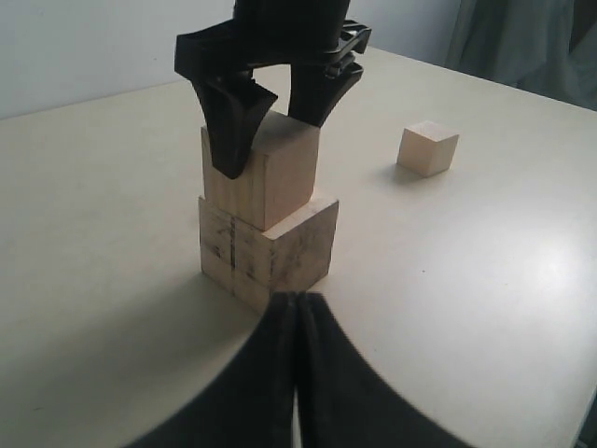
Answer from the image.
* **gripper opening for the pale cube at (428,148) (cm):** 6.9
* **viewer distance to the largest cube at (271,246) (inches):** 12.6
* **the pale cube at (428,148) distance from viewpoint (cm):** 55.0
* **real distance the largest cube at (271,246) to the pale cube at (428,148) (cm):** 30.3
